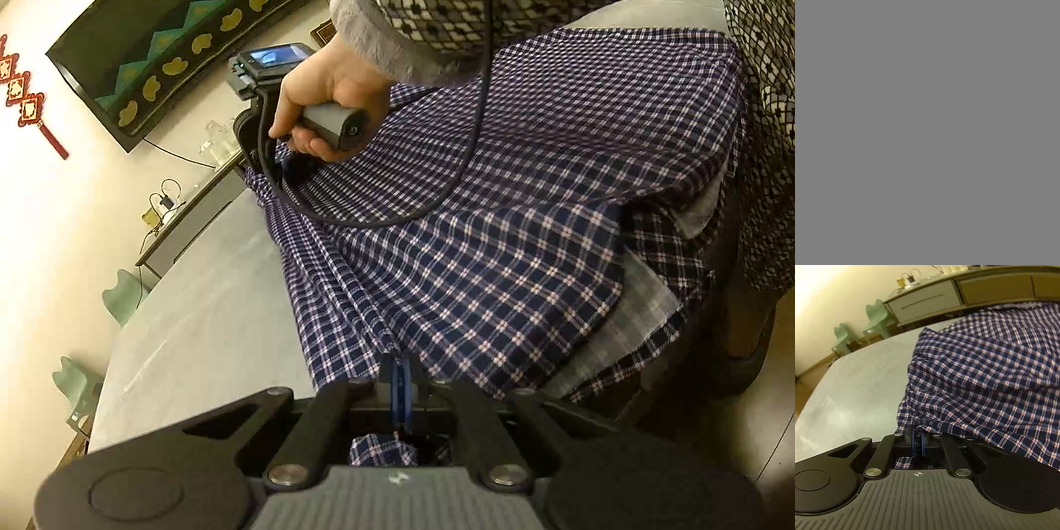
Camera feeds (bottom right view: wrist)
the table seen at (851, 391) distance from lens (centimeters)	31.8
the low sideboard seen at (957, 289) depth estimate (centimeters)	91.6
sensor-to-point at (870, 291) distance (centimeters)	132.0
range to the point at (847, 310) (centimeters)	156.3
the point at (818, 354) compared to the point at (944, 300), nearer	point at (944, 300)
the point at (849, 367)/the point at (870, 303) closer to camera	point at (849, 367)
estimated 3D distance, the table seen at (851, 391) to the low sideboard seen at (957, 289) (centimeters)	107.1
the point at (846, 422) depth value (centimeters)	25.9
